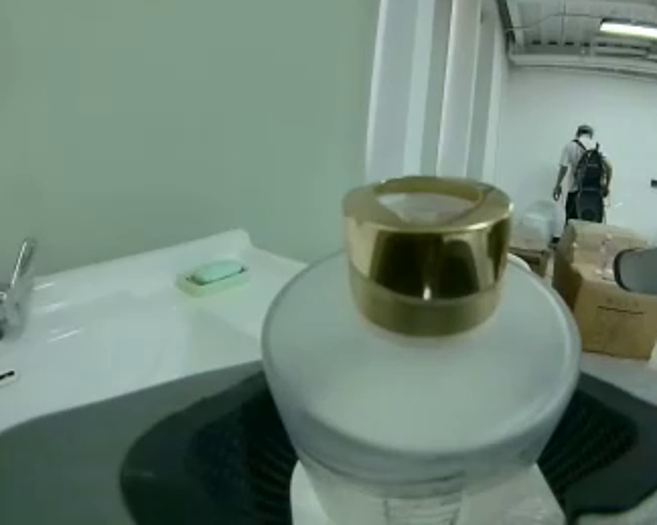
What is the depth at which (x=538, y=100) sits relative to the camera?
3.109 meters

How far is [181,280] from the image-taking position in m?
0.573

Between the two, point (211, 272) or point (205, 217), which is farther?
point (205, 217)

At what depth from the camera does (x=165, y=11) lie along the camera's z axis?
53.3 cm

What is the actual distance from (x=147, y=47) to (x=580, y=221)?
101.11 inches

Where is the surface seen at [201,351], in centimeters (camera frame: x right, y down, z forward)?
(-20.8, 14.7, 50.8)

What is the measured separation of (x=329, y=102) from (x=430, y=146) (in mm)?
1192

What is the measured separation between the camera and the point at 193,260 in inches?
24.85

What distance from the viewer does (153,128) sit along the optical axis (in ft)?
2.054

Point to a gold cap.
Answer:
(426, 254)

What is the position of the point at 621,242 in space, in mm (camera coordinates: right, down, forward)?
(1870, -55, 1419)

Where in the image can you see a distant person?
(582,171)

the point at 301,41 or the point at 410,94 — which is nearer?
the point at 301,41

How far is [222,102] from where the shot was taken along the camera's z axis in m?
0.733

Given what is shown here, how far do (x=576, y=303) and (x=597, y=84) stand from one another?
11.510 ft

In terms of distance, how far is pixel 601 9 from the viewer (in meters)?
1.656

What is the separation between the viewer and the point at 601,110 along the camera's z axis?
2.653 metres

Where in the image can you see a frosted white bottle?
(414, 380)

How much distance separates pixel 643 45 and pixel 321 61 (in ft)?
14.100

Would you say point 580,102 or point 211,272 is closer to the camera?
point 211,272
